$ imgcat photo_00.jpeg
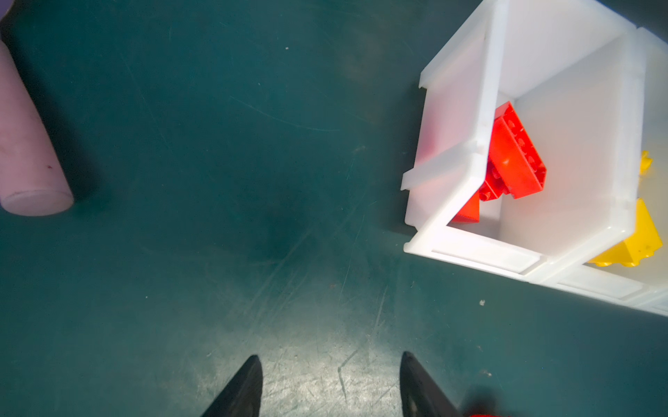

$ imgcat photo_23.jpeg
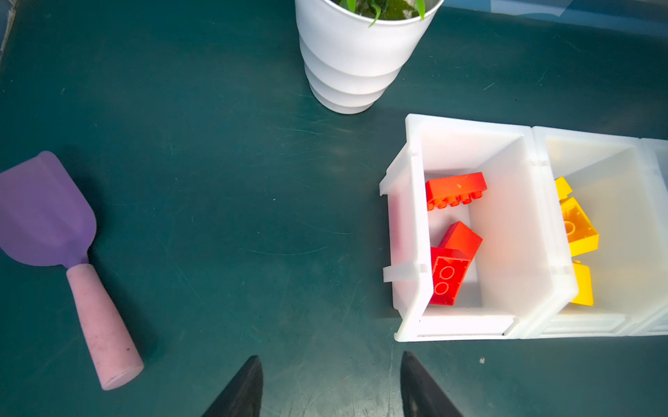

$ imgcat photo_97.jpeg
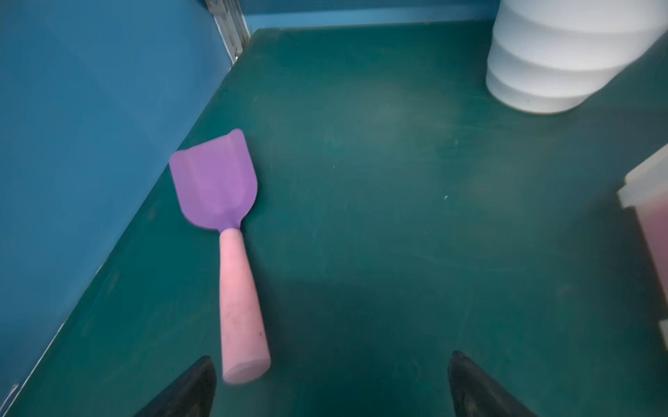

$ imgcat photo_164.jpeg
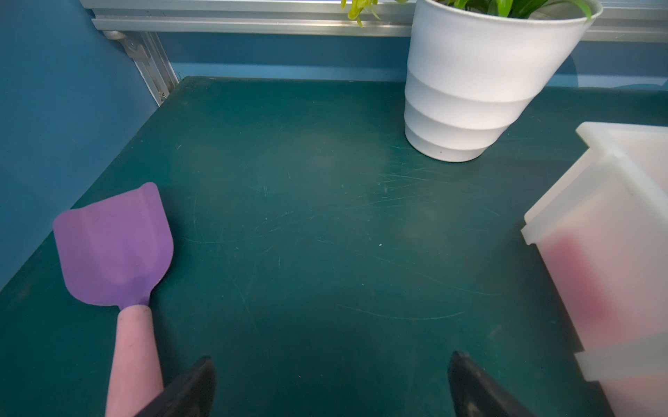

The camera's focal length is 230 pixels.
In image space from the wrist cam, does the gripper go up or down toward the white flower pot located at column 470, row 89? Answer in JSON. {"value": "up"}
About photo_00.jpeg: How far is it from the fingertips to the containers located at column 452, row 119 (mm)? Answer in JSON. {"value_mm": 159}
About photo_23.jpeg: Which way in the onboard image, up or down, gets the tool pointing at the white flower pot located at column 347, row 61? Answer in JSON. {"value": "up"}
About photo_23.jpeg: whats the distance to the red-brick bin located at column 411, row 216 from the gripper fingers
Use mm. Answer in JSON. {"value_mm": 127}
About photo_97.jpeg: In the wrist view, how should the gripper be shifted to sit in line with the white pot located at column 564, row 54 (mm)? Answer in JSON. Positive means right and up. {"right_mm": 177, "up_mm": 118}
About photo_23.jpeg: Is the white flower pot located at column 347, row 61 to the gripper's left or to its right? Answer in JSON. {"value": "right"}
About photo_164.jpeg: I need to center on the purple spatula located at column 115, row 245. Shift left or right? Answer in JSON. {"value": "left"}
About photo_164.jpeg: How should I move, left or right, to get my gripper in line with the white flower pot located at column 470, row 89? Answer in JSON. {"value": "right"}
